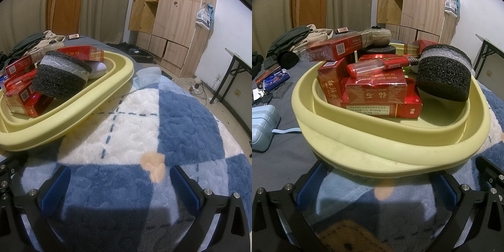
### How far apart, point to point, are point (x=117, y=163) and the black foam block at (x=59, y=81)?
(A) 107mm (B) 65mm
A

### How far apart, point to point, are point (x=127, y=36) and point (x=151, y=136)?
(A) 462mm (B) 1008mm (C) 2199mm
C

### How far apart, point to point, are point (x=193, y=94) and point (x=168, y=110)?
(A) 1262mm (B) 603mm
A

### How far apart, point to point, are point (x=131, y=43) and point (x=91, y=183)?
(A) 4096mm (B) 2268mm
B

### For this image, determine the depth of the black foam block at (x=59, y=81).
(A) 37mm (B) 64mm (C) 109mm (D) 22mm
C

### Point (x=117, y=163) and point (x=193, y=94): which of them is farther from the lens?
(A) point (x=193, y=94) (B) point (x=117, y=163)
A

